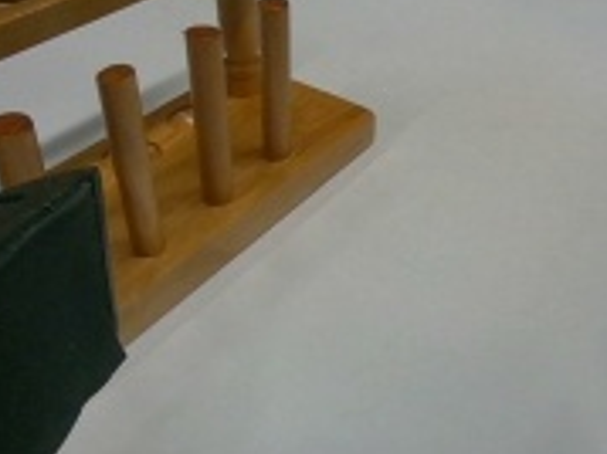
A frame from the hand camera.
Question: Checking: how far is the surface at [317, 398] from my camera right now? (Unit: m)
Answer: It's about 0.201 meters away.

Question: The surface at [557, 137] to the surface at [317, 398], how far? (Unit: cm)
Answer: approx 15.6 centimeters

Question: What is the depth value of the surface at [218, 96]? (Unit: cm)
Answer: The camera is 21.6 centimeters from the surface at [218, 96].

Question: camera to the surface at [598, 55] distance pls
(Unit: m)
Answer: 0.343 meters.

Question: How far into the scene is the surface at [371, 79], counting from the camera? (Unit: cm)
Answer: I'd say 33.0 centimeters.

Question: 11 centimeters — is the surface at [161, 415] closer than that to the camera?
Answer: no

